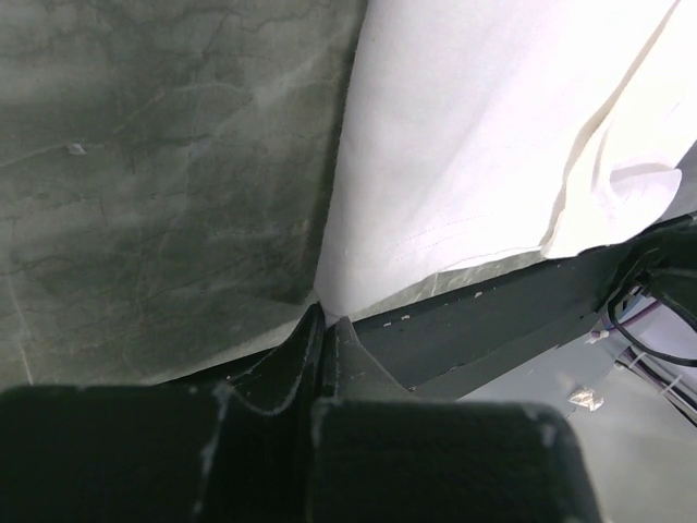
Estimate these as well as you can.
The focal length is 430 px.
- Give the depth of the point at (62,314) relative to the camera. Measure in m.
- approximately 0.102 m
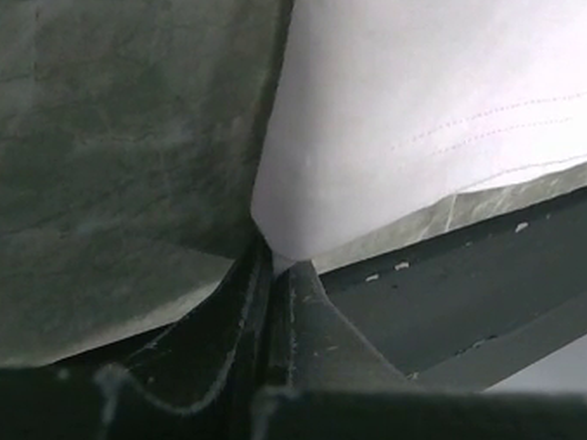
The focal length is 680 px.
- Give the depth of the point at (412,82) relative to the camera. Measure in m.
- approximately 0.135 m
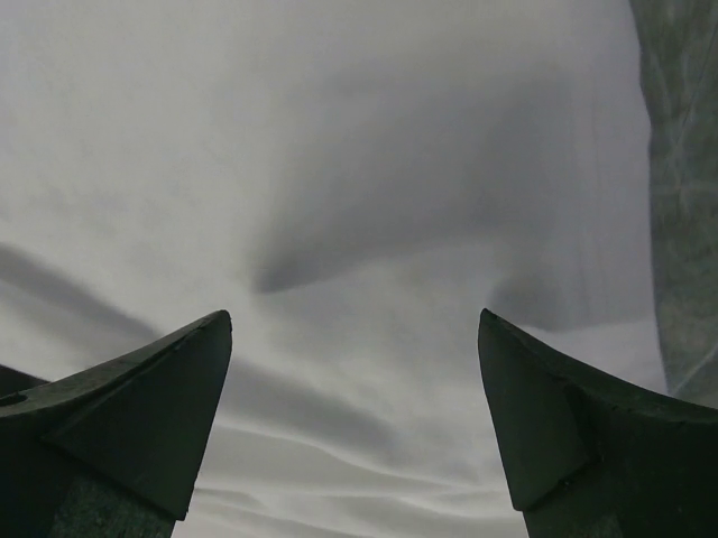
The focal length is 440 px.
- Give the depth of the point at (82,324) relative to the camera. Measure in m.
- approximately 0.182 m
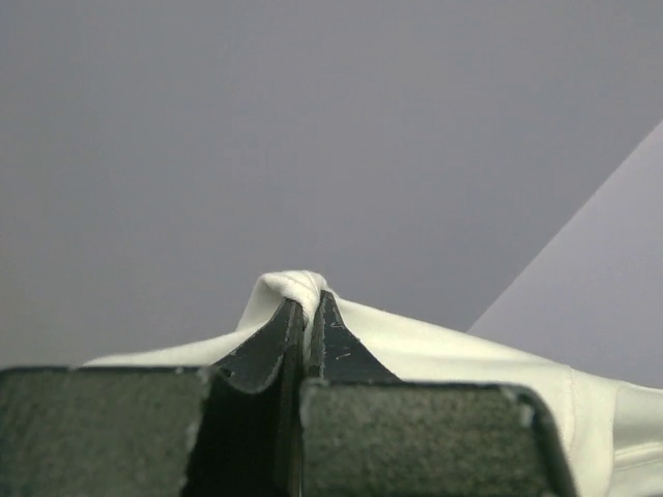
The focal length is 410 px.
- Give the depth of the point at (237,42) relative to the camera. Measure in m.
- approximately 0.383 m
